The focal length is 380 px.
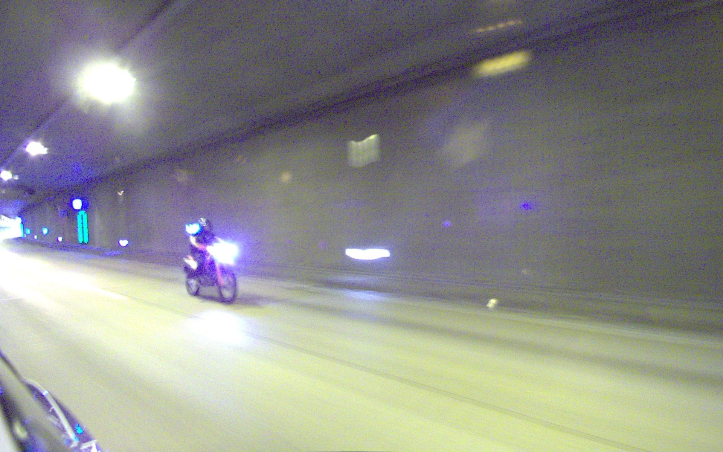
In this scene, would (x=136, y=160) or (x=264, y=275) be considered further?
(x=136, y=160)

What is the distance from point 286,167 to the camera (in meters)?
12.6

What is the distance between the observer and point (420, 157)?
913 cm

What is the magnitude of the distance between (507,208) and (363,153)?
13.9 ft

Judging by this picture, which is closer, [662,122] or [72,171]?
[662,122]

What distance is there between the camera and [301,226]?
12186 millimetres

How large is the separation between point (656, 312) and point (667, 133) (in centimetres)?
284

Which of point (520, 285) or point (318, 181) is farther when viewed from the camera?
point (318, 181)

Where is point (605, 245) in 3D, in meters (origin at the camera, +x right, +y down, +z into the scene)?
(4.51, 0.35, 6.79)

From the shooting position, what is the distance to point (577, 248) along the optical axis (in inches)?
278

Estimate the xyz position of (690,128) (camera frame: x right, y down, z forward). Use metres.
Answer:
(5.33, -1.49, 5.99)

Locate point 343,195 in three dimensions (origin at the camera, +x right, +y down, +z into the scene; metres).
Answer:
(-0.38, -0.84, 11.07)

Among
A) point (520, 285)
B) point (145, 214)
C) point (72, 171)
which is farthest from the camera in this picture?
point (72, 171)

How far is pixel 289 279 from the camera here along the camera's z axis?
11.2 meters

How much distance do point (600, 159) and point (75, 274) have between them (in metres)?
17.0

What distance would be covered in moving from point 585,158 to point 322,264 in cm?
743

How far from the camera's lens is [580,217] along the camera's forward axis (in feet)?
22.9

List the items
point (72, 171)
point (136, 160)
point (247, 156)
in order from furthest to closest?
point (72, 171)
point (136, 160)
point (247, 156)

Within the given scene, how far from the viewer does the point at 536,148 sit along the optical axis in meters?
7.47

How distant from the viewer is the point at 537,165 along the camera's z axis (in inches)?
294

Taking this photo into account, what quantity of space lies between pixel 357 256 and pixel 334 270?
1.00 metres

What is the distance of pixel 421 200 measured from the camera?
9.19 metres

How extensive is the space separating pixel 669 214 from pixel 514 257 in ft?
8.58
